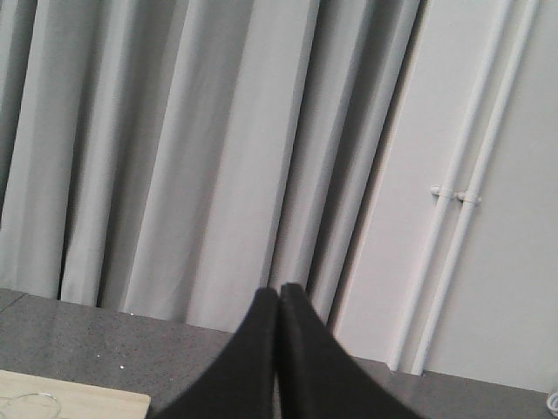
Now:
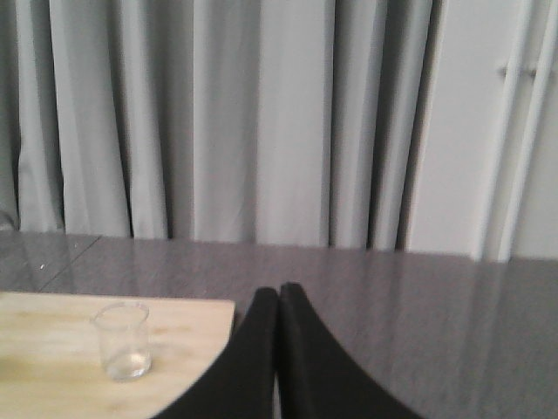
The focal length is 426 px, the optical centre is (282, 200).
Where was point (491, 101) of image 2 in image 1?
[422, 221]
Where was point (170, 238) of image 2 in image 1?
[98, 307]
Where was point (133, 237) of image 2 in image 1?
[60, 300]
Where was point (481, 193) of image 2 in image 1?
[406, 302]
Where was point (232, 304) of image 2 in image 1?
[148, 398]
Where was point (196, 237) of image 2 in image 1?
[126, 309]
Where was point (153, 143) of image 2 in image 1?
[101, 209]
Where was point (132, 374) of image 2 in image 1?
out of view
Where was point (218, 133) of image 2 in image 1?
[168, 210]
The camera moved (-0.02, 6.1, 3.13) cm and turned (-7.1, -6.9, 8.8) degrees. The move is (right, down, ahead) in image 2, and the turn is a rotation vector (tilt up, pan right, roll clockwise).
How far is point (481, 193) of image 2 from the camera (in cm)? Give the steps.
Match in image 1: (406, 302)
Lens distortion: small
With the camera's turn undone = (406, 302) rotated by (7.1, 6.9, -8.8) degrees = (472, 226)
Shift in y = 226 - 193 = 33 px
Pixels from centre = 226 - 200 = 26 px
Depth = (focal length * move down - pixels from centre * move ahead) / shift = (426 * 6.1 - 26 * 3.13) / 33 = (2598.6 - 81.38) / 33 = 2517.22 / 33 = 76.3 cm
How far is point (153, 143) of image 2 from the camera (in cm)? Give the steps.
Match in image 1: (101, 209)
Lens distortion: small
With the camera's turn undone = (101, 209) rotated by (7.1, 6.9, -8.8) degrees = (158, 180)
Shift in y = 180 - 143 = 37 px
Pixels from centre = 180 - 200 = -20 px
Depth = (focal length * move down - pixels from centre * move ahead) / shift = (426 * 6.1 - (-20) * 3.13) / 37 = (2598.6 - (-62.6)) / 37 = 2661.2 / 37 = 71.9 cm
